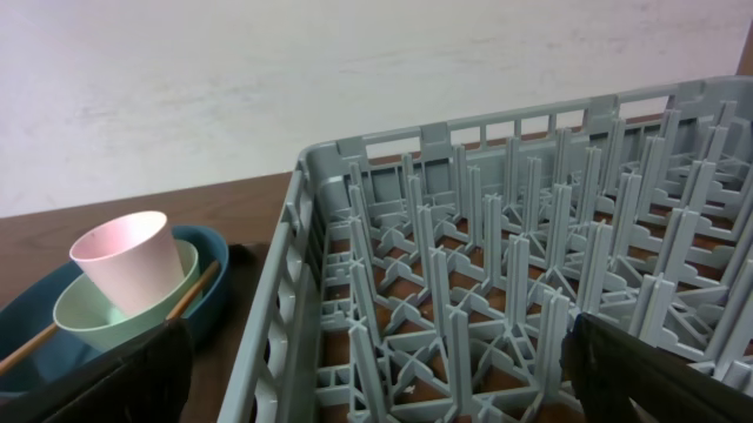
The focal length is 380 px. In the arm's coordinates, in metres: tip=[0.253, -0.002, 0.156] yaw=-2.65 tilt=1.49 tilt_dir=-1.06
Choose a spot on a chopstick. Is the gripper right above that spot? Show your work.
Chopstick: at (27, 348)
Spot straight below the gripper: below the image
Error right in the image: about -0.290 m
Error up in the image: about 0.132 m
Image right, in the arm's axes = (cos(yaw), sin(yaw)) = (cos(-2.65), sin(-2.65)) = (-0.882, -0.472)
Image up, in the arm's axes = (-sin(yaw), cos(yaw)) = (0.472, -0.882)
Move = error right * image right + error up * image up = -0.290 * (-0.882, -0.472) + 0.132 * (0.472, -0.882) = (0.318, 0.020) m
Goal = tip + move = (0.253, -0.002) + (0.318, 0.020) = (0.571, 0.018) m
Length of the move = sqrt(0.318^2 + 0.020^2) = 0.319 m
Lined up (within 0.02 m)? 0.319 >= 0.02, so no
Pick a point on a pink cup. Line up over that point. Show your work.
Pink cup: at (124, 253)
Spot straight below the gripper: below the image
Error right in the image: about -0.216 m
Error up in the image: about 0.180 m
Image right, in the arm's axes = (cos(yaw), sin(yaw)) = (cos(-2.65), sin(-2.65)) = (-0.882, -0.472)
Image up, in the arm's axes = (-sin(yaw), cos(yaw)) = (0.472, -0.882)
Move = error right * image right + error up * image up = -0.216 * (-0.882, -0.472) + 0.180 * (0.472, -0.882) = (0.275, -0.057) m
Goal = tip + move = (0.253, -0.002) + (0.275, -0.057) = (0.528, -0.059) m
Length of the move = sqrt(0.275^2 + (-0.057)^2) = 0.281 m
Lined up already (within 0.02 m)? 0.281 >= 0.02, so no
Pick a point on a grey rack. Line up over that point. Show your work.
Grey rack: at (605, 242)
Spot straight below the gripper: below the image
Error right in the image: about 0.134 m
Error up in the image: about 0.137 m
Image right, in the arm's axes = (cos(yaw), sin(yaw)) = (cos(-2.65), sin(-2.65)) = (-0.882, -0.472)
Image up, in the arm's axes = (-sin(yaw), cos(yaw)) = (0.472, -0.882)
Move = error right * image right + error up * image up = 0.134 * (-0.882, -0.472) + 0.137 * (0.472, -0.882) = (-0.054, -0.184) m
Goal = tip + move = (0.253, -0.002) + (-0.054, -0.184) = (0.199, -0.186) m
Length of the move = sqrt((-0.054)^2 + (-0.184)^2) = 0.192 m
Lined up already (within 0.02 m)? 0.192 >= 0.02, so no
